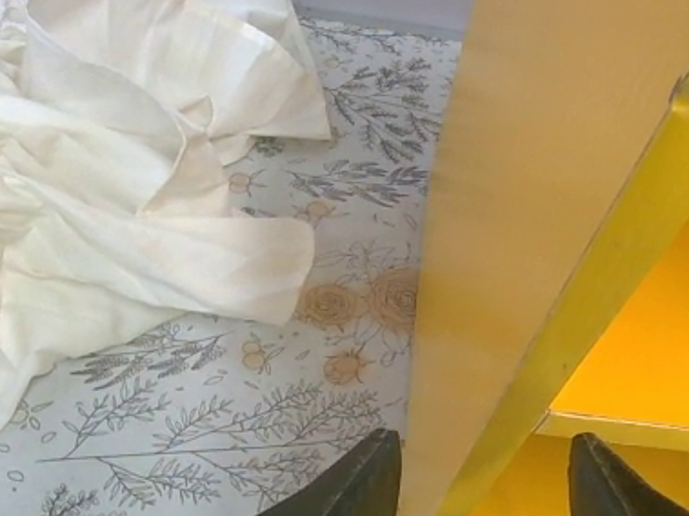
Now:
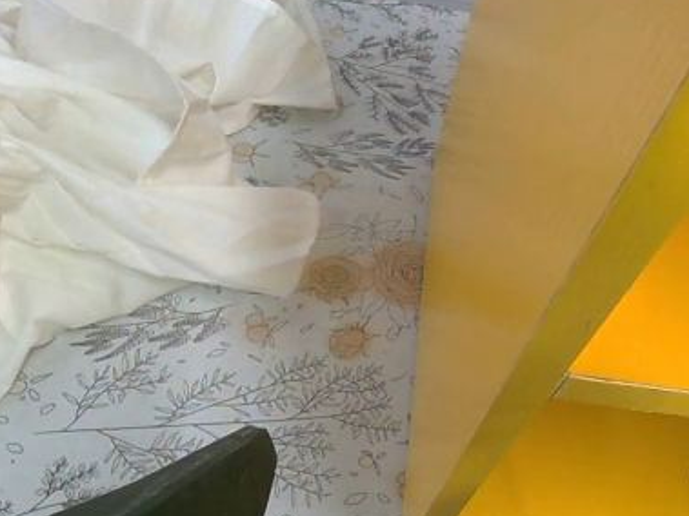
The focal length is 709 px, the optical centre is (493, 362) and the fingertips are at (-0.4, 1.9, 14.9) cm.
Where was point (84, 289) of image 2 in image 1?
[84, 319]
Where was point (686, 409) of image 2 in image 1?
[662, 442]
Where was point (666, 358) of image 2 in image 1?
[644, 393]
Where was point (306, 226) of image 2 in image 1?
[301, 254]
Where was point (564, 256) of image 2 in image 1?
[541, 304]
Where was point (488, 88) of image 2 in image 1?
[479, 117]
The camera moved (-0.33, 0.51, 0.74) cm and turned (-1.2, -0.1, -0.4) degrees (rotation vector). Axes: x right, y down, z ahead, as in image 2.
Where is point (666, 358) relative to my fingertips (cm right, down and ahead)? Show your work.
Same point in image 1: (644, 393)
Lens distortion: small
Corrected for the turn = (644, 393) rotated by (1.2, 0.1, 0.4) degrees = (645, 379)
Parallax in x = 645 - 666 = -21 px
Pixels from centre = 645 - 493 = 152 px
Depth = (focal length * move right - pixels from centre * move ahead) / parallax = (709 * (-0.33) - 152 * 0.74) / (-21) = (-233.97 - 112.48) / (-21) = -346.45 / (-21) = 16.5 cm
Right of the camera = (x - centre x) * depth / focal length = (666 - 493) * 16.5 / 709 = 4.0 cm
Down from the camera = (y - centre y) * depth / focal length = (358 - 362) * 16.5 / 709 = -0.1 cm
Offset = (right, down, depth) - fingertips = (4.0, -0.1, 16.5) - (-0.4, 1.9, 14.9) = (4.4, -2.0, 1.6) cm
Between the fingers? no
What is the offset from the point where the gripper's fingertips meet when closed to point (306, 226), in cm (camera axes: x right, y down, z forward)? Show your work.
Same point in image 1: (301, 254)
Lens distortion: small, but there's too little parallax to triangulate reliably
Estimated depth ≈ 35.0 cm
Right of the camera = (x - centre x) * depth / focal length = (306 - 493) * 35.0 / 709 = -9.2 cm
Down from the camera = (y - centre y) * depth / focal length = (226 - 362) * 35.0 / 709 = -6.7 cm
Offset = (right, down, depth) - fingertips = (-9.2, -6.7, 35.0) - (-0.4, 1.9, 14.9) = (-8.8, -8.6, 20.1) cm
Between the fingers? no
